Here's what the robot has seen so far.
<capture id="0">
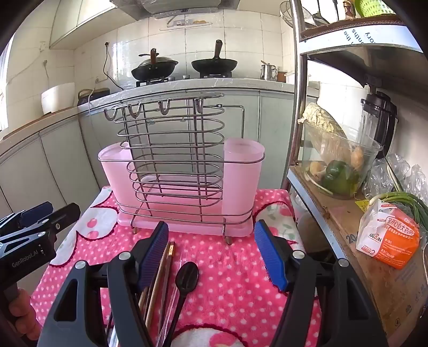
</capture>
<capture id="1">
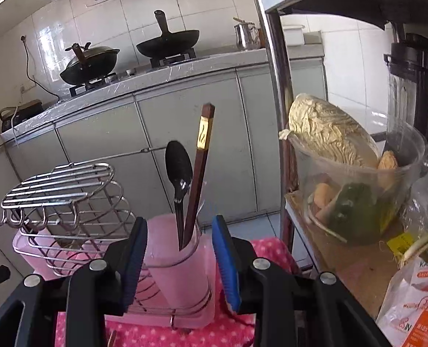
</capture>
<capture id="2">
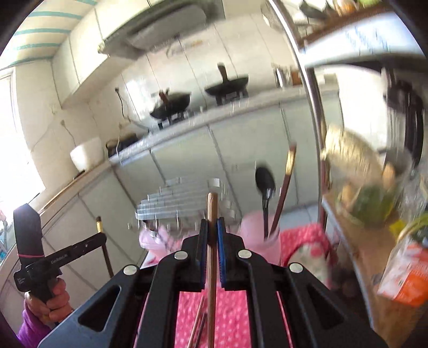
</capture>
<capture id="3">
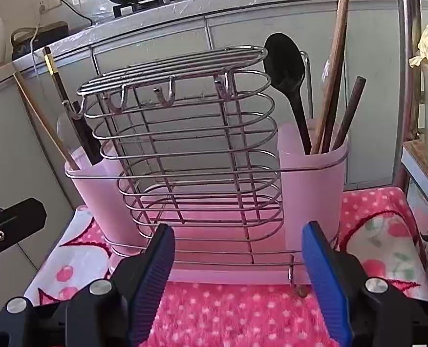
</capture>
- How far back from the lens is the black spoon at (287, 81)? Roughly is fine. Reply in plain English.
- Relative to the camera, the black spoon at (287, 81) sits at a depth of 24 cm.
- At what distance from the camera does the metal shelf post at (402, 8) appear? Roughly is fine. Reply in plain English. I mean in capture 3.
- Seen from the camera, the metal shelf post at (402, 8) lies at a depth of 33 cm.
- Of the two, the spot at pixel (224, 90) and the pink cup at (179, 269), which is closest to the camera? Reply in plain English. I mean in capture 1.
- Between the pink cup at (179, 269) and the spot at pixel (224, 90), the nearer to the camera turns out to be the pink cup at (179, 269).
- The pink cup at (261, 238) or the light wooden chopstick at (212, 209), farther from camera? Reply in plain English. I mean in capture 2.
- Of the pink cup at (261, 238) and the light wooden chopstick at (212, 209), the more remote from the camera is the pink cup.
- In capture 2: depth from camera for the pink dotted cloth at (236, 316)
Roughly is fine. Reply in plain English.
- The pink dotted cloth at (236, 316) appears at a camera distance of 24 cm.
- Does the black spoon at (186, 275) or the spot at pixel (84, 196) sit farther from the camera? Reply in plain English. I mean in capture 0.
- Depth comparison of the black spoon at (186, 275) and the spot at pixel (84, 196): the farther is the spot at pixel (84, 196).
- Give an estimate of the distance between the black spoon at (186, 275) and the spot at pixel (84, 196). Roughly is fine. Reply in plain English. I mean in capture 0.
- Measured point to point, the black spoon at (186, 275) and the spot at pixel (84, 196) are 109 cm apart.
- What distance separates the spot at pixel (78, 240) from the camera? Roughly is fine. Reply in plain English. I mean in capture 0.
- The camera is separated from the spot at pixel (78, 240) by 26 cm.
